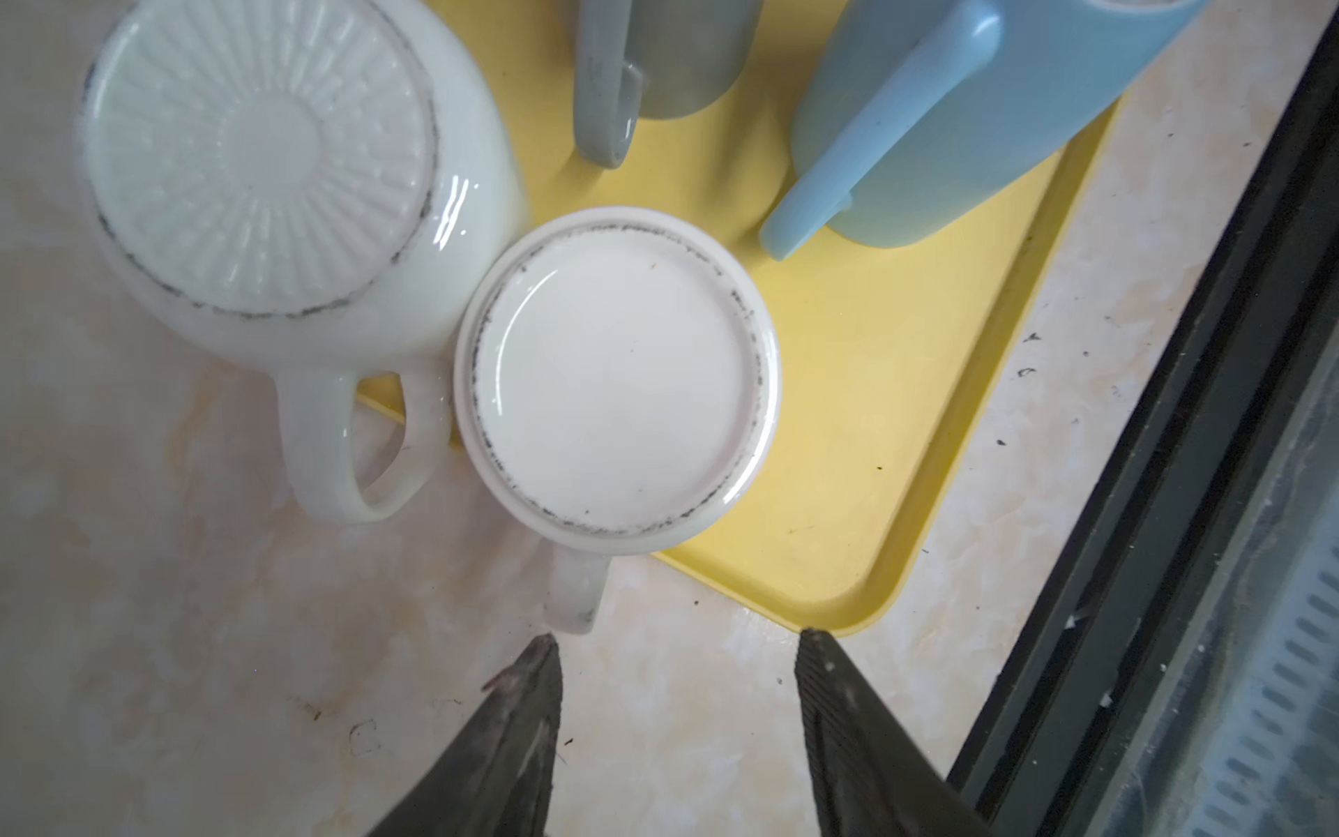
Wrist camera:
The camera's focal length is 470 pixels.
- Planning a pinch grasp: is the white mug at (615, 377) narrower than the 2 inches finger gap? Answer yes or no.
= No
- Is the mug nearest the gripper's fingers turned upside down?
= Yes, its base faces up
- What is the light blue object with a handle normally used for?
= Holding drinks
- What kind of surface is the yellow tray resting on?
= A pale, marble-patterned surface
